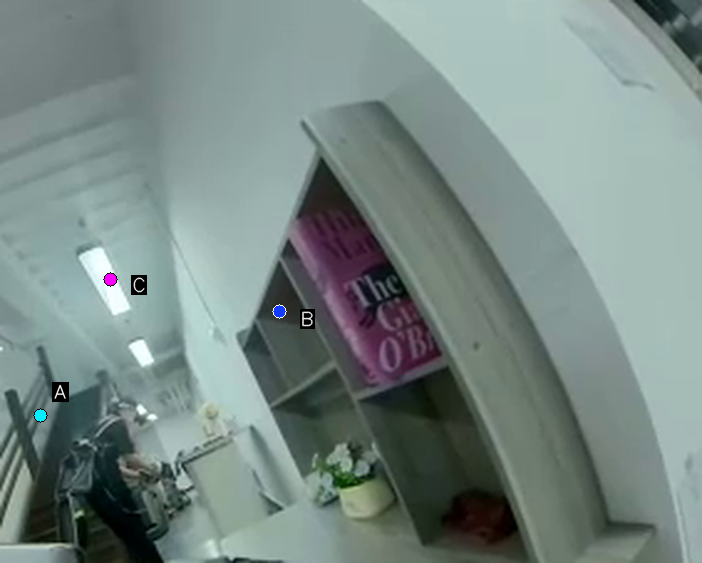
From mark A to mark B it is 14.4 ft.
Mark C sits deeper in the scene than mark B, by 4.7 ft.
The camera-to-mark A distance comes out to 10.6 ft.
